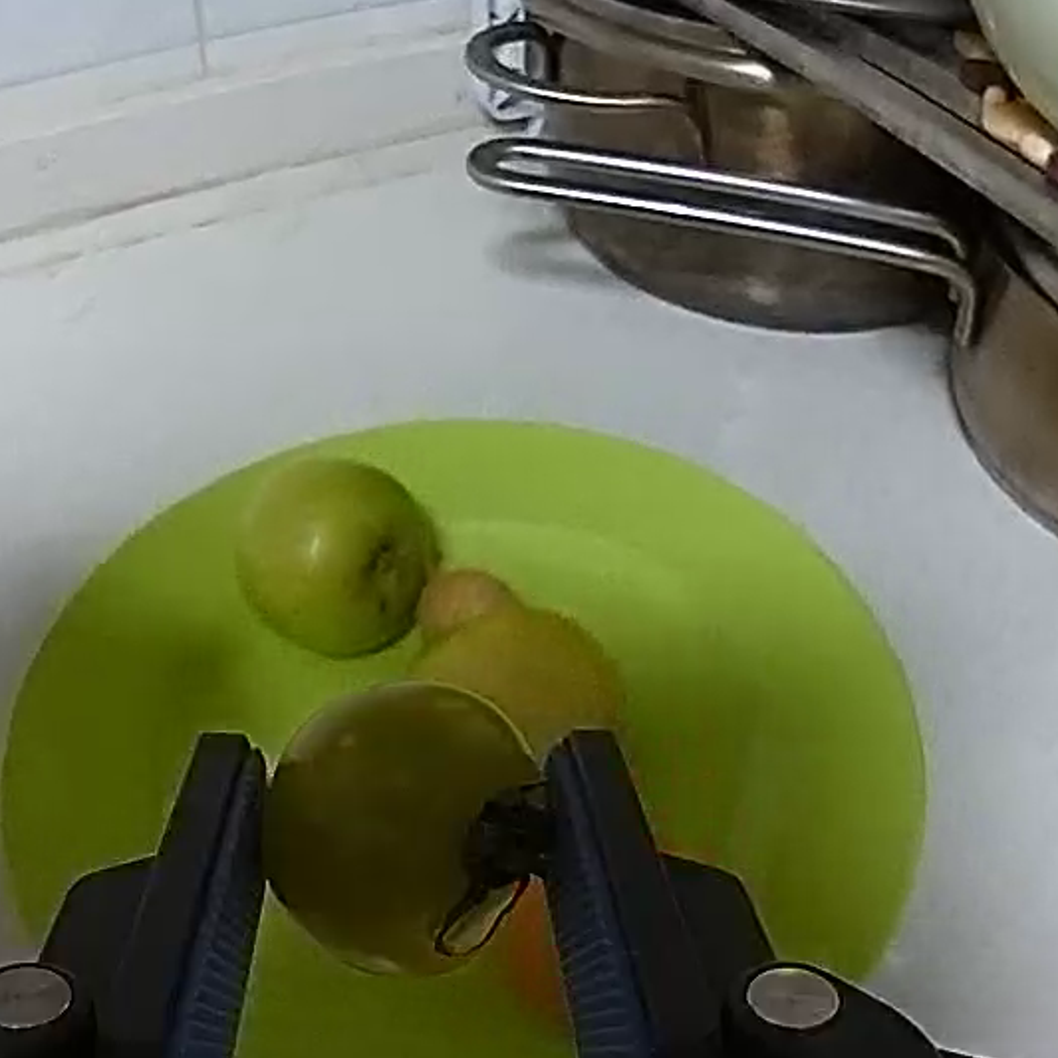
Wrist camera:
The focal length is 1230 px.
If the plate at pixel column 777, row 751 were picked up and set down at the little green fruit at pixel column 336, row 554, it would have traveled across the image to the left.
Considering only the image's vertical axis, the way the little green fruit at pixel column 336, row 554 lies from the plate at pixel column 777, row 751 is up.
